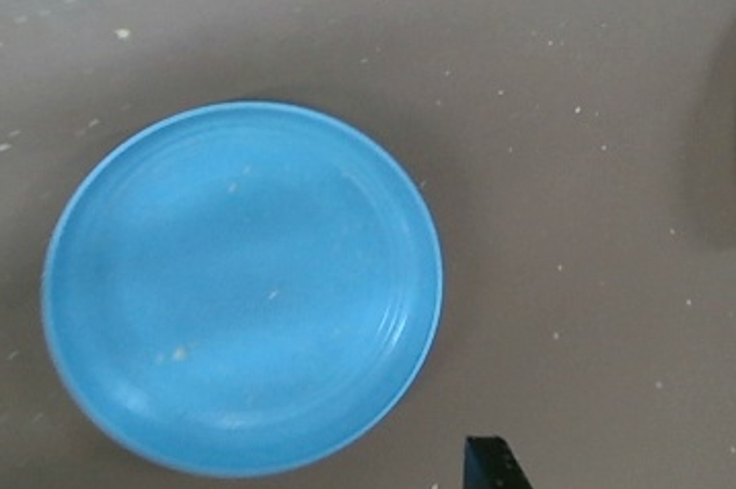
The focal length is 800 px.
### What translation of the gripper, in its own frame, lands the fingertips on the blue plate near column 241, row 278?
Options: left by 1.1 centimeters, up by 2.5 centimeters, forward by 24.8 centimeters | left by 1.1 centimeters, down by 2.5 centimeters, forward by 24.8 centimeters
left by 1.1 centimeters, down by 2.5 centimeters, forward by 24.8 centimeters

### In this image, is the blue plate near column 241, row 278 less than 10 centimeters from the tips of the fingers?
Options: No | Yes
No

